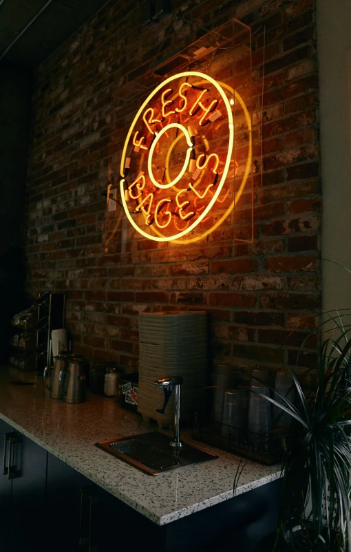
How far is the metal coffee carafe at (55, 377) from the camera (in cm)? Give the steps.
Opposite edges: (61, 354), (54, 399)
Real size ≈ 24.7 cm
Apparent size = sqrt((61 - 54)^2 + (399 - 354)^2) = 46 px
Focal length ≈ 420 px
Distance = focal length * real size / apparent size = 420 * 24.7 / 46 = 225.5 cm
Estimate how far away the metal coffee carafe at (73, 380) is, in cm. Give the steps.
Opposite edges: (76, 357), (74, 404)
Real size ≈ 24.6 cm
Apparent size = sqrt((76 - 74)^2 + (404 - 357)^2) = 47 px
Distance = focal length * real size / apparent size = 420 * 24.6 / 47 = 219.8 cm
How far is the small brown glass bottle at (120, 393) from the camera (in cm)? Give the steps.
Opposite edges: (119, 384), (119, 404)
Real size ≈ 10.8 cm
Apparent size = 404 - 384 = 20 px
Distance = focal length * real size / apparent size = 420 * 10.8 / 20 = 226.8 cm
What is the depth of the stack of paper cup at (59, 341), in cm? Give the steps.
Opposite edges: (58, 329), (59, 354)
Real size ≈ 18.0 cm
Apparent size = sqrt((59 - 58)^2 + (354 - 329)^2) = 25 px
Distance = focal length * real size / apparent size = 420 * 18.0 / 25 = 302.4 cm
